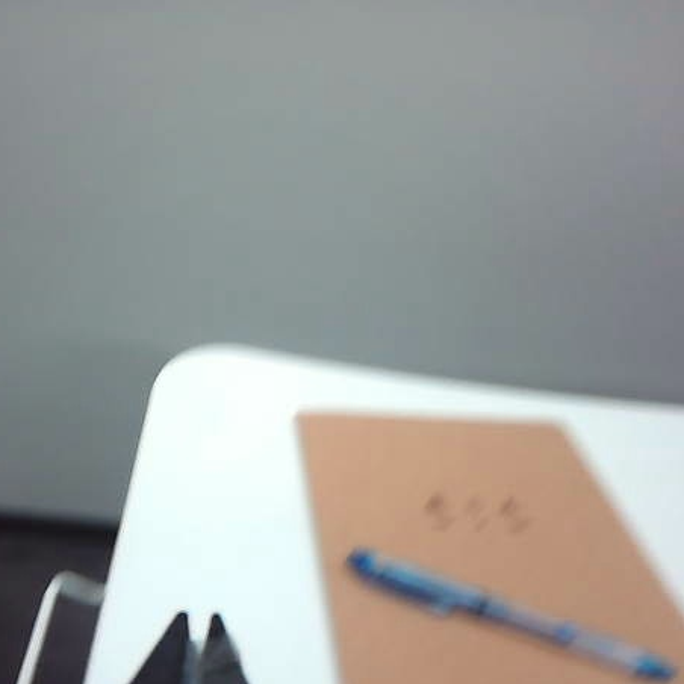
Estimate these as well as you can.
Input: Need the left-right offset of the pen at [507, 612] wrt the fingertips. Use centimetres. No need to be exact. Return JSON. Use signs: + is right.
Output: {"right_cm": 12}
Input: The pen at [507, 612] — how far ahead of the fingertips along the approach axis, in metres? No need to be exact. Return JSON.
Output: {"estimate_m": 0.17}
